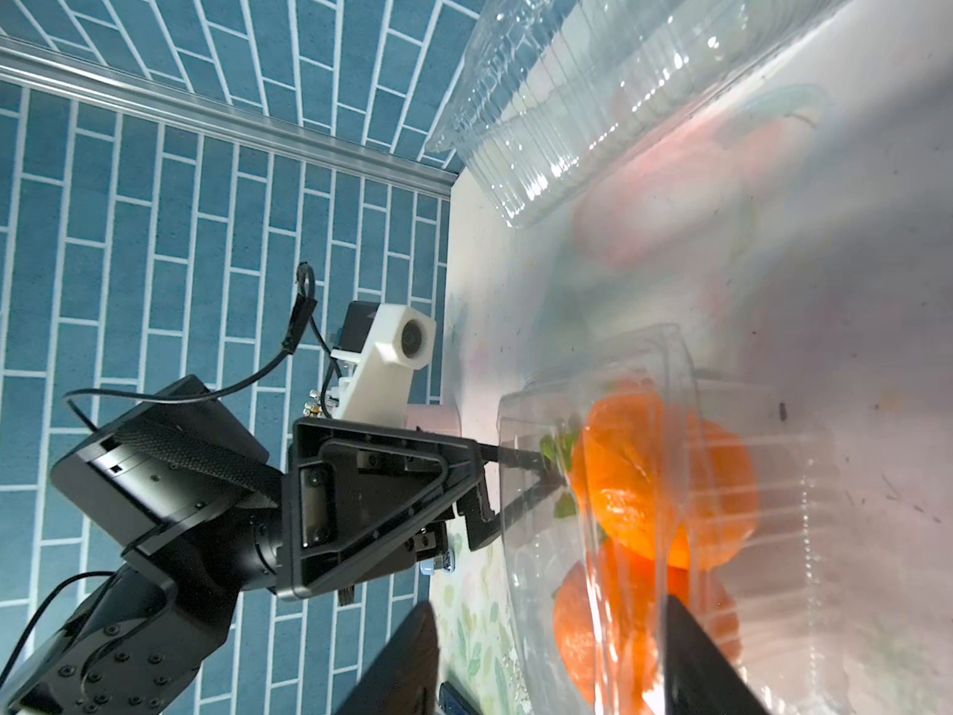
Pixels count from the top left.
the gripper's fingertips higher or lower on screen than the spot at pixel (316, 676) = higher
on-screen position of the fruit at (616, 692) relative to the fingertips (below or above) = below
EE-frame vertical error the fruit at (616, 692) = down 1.3 inches
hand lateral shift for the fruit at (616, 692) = right 0.9 inches
